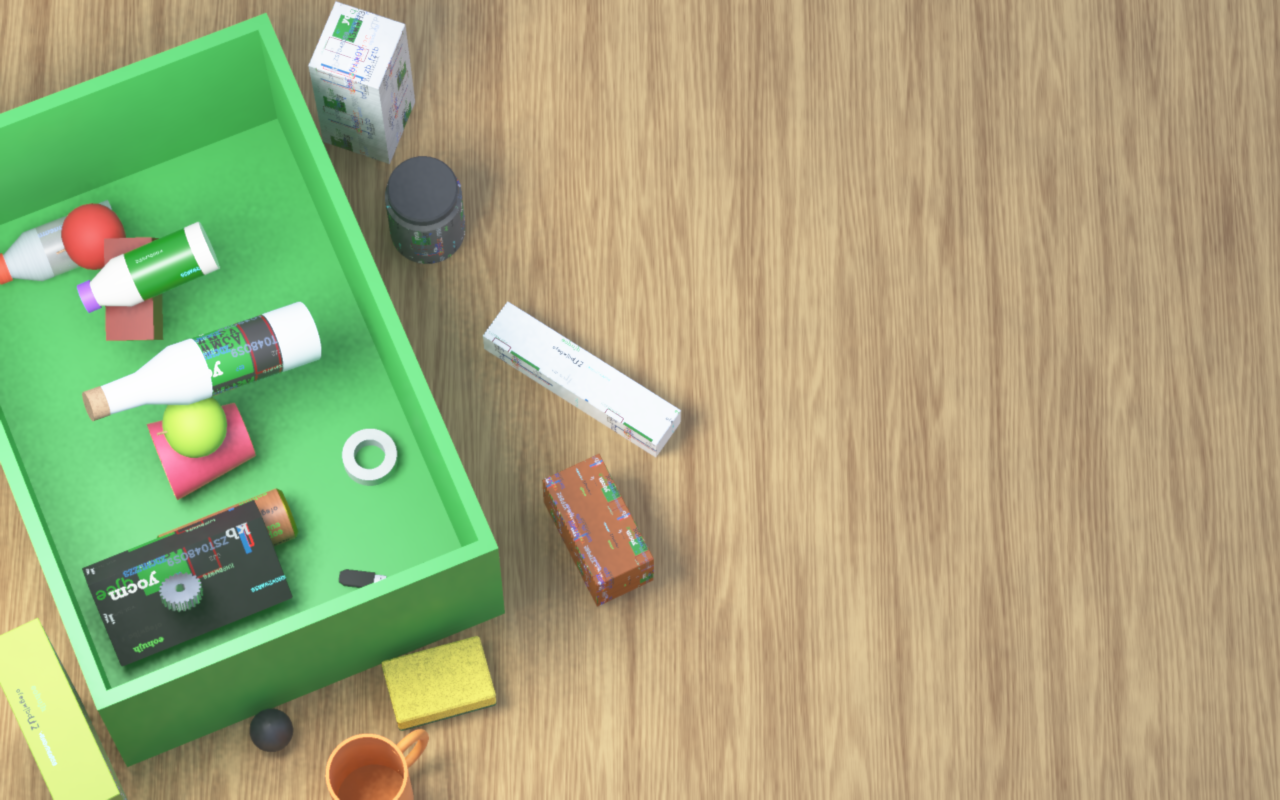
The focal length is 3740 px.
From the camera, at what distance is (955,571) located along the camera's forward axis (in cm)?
372.7

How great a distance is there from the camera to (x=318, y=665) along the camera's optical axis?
360.9 centimetres

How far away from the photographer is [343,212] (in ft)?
11.861

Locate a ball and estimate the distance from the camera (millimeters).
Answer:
(271, 730), 3626 millimeters

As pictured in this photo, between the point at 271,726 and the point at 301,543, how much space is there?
0.666ft

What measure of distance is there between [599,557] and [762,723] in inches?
9.06

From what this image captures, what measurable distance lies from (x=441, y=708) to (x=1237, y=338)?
89.7cm

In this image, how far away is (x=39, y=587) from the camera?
3.717m

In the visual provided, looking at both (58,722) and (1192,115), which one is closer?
(58,722)

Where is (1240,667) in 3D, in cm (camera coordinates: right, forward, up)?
(59.4, 369.6, -26.5)

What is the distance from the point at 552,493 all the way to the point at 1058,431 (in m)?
0.523

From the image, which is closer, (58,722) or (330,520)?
(58,722)

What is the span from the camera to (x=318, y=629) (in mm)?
3503

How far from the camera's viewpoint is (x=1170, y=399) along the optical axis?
3789 millimetres

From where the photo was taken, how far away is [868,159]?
387.5 centimetres

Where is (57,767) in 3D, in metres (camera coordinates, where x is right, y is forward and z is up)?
(-0.525, 3.365, -0.331)

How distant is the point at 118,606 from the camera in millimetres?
3627

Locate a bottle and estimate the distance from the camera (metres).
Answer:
[151, 269], 3.642 metres
